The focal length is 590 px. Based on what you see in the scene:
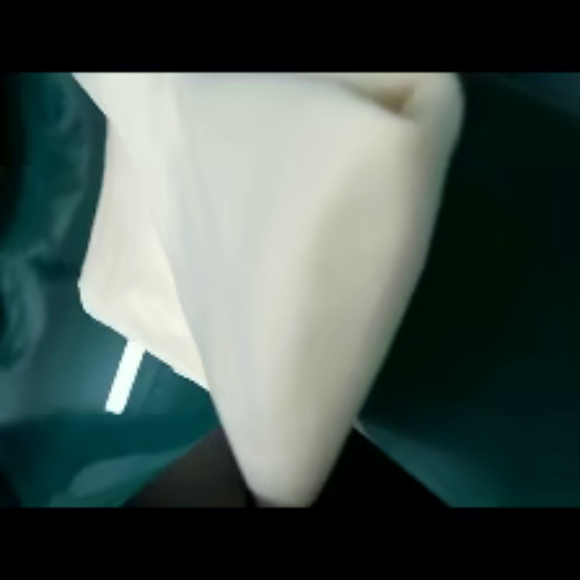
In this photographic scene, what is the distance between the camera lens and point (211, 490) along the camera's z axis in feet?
0.358

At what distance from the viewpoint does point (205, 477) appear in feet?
0.377

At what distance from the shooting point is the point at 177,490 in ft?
0.361

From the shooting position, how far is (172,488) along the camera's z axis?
111mm
